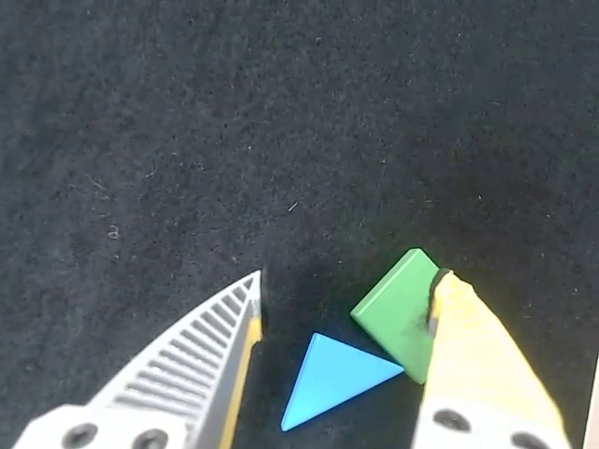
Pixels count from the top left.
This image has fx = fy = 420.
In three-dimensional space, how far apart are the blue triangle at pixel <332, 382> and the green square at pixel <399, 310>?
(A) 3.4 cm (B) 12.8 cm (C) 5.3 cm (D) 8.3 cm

A

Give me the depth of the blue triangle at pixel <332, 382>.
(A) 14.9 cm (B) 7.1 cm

A

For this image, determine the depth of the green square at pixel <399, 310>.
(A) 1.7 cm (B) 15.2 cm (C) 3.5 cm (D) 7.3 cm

B

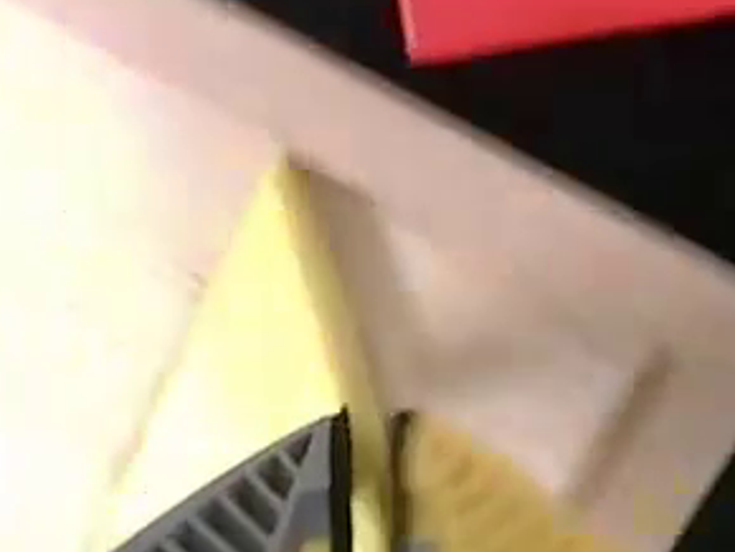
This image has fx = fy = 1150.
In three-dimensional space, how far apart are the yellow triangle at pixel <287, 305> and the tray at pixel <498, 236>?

2.5 cm

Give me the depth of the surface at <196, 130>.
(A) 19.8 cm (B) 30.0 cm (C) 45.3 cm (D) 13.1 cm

D

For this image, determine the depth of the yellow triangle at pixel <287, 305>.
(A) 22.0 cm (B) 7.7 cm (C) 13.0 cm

C

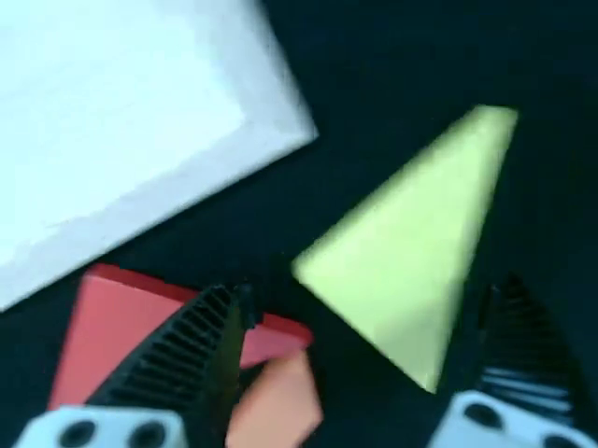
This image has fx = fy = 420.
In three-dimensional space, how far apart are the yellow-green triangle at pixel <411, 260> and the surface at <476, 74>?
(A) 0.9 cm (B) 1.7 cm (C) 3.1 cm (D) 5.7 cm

D

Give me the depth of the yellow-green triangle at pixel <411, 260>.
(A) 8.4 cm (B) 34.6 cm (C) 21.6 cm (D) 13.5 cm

D

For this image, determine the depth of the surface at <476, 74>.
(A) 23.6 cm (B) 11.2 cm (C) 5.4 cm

B

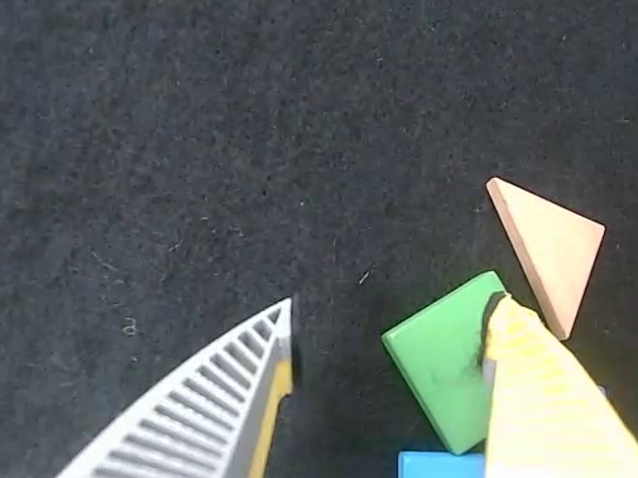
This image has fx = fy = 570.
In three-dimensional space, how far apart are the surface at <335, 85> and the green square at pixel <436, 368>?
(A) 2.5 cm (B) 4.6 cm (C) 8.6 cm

C

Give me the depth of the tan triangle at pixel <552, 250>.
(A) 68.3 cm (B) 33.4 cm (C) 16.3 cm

C

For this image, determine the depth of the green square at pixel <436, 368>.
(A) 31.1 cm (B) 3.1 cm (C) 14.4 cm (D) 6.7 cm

C

